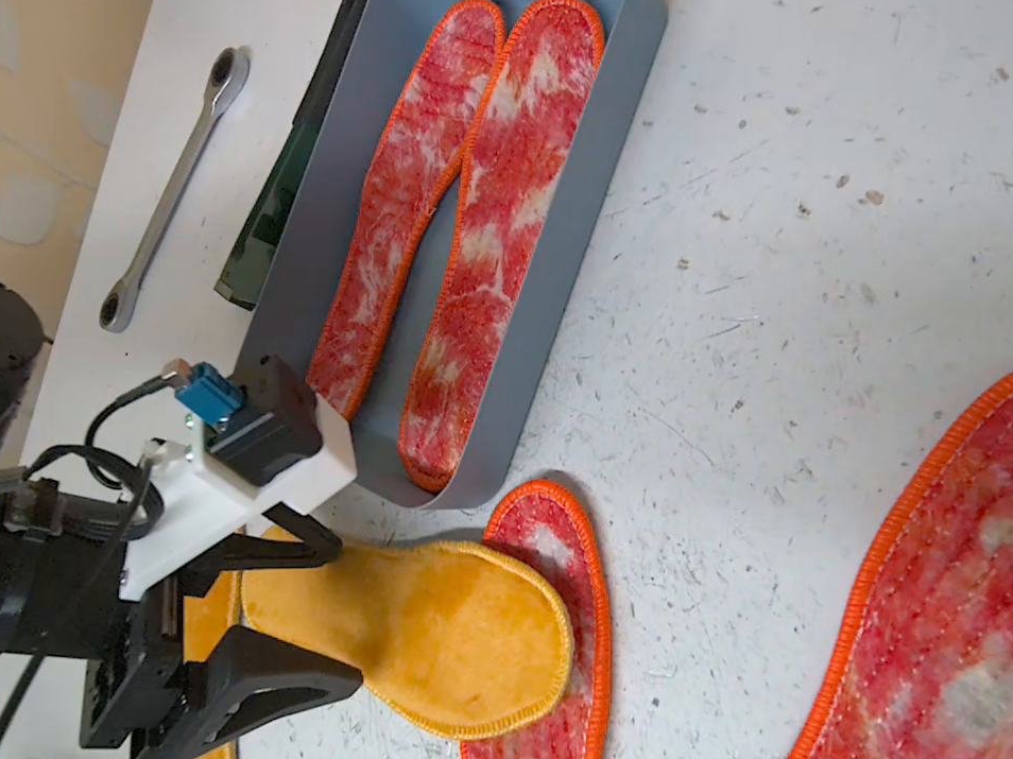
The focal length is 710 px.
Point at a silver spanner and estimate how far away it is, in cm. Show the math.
Position in the image: (230, 67)
Edge pixels: (106, 330), (240, 48)
Apparent size = √((240 − 106)² + (330 − 48)²) = 312 px
Actual size ≈ 23.2 cm
Depth = focal length × actual size / apparent size = 710 × 23.2 / 312 = 52.8 cm
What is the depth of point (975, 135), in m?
0.25
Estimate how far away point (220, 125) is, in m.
0.55
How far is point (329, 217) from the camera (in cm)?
42.4
